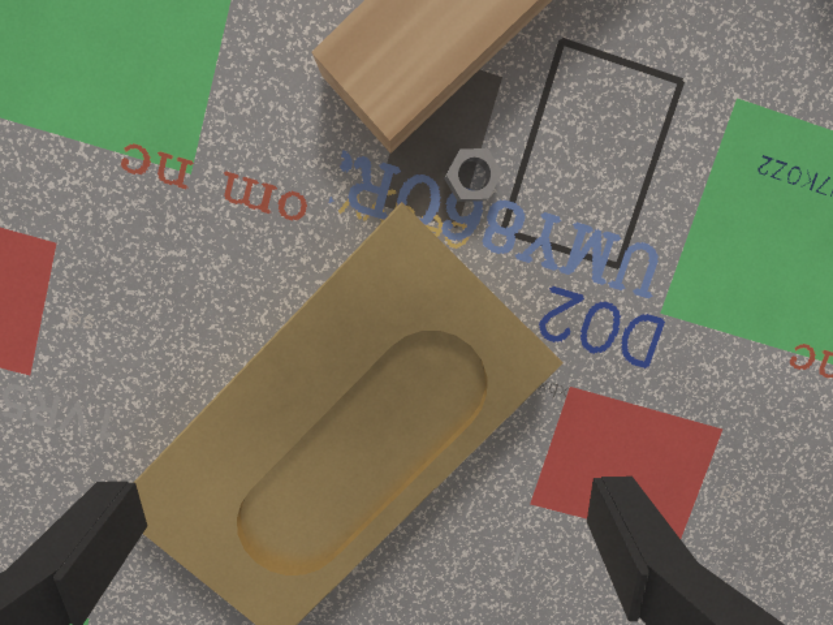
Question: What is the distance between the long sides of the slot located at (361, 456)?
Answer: 29 mm

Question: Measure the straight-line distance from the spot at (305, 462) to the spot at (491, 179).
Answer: 90 mm

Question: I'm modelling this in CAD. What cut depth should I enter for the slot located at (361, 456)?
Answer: 3 mm

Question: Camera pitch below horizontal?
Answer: 82°

